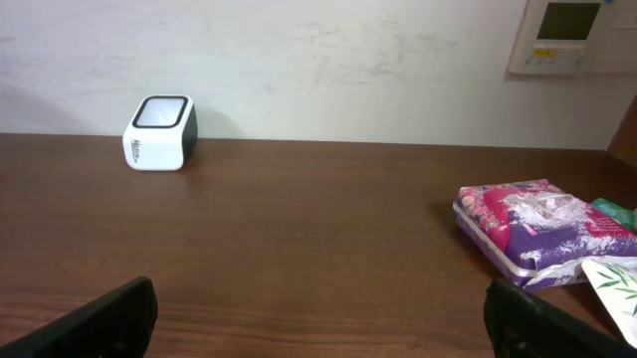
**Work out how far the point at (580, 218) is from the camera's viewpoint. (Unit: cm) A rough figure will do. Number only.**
33

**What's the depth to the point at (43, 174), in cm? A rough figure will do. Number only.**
49

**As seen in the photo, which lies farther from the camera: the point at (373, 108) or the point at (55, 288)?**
point at (373, 108)

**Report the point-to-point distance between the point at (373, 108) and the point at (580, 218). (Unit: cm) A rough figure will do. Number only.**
36

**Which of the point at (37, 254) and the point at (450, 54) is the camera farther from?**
point at (450, 54)

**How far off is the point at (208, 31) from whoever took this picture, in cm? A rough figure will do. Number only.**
54

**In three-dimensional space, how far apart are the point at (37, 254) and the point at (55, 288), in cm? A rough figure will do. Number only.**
7

